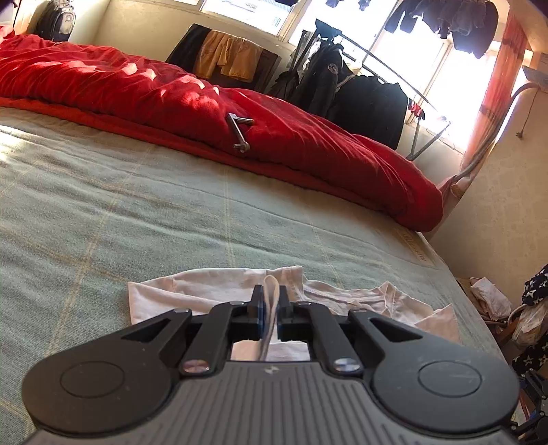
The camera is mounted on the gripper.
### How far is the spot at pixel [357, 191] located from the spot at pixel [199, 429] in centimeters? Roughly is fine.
~70cm.

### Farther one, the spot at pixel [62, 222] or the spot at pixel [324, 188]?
The spot at pixel [324, 188].

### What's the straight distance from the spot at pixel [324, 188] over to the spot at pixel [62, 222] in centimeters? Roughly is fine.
~56cm.

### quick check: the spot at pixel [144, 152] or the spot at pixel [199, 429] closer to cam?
The spot at pixel [199, 429].

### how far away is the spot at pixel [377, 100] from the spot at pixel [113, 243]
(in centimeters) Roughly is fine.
~190cm.

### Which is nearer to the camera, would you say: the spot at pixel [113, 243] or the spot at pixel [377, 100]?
The spot at pixel [113, 243].

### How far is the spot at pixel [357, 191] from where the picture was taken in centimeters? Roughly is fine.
~67cm.

